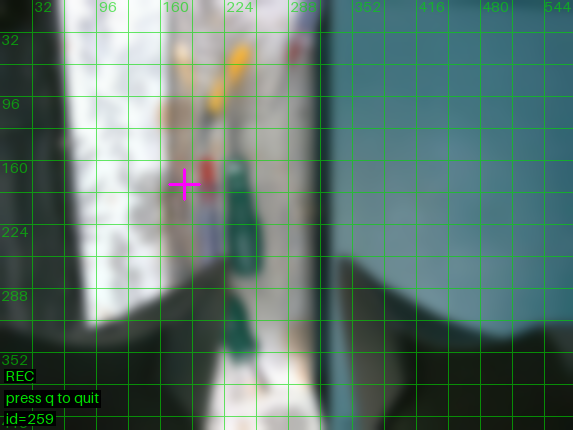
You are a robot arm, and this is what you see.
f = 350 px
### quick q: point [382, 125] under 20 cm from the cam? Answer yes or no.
no

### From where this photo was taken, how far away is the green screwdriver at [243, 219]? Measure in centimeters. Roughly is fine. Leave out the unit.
29

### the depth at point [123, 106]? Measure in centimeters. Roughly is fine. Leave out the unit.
38

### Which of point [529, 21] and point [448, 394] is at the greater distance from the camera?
point [529, 21]

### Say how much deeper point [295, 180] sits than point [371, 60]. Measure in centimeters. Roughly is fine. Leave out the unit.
16

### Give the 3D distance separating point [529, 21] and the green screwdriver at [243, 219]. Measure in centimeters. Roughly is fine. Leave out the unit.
26

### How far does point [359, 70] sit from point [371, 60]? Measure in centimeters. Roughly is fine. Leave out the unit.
1

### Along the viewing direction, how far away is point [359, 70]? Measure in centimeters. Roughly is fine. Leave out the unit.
24

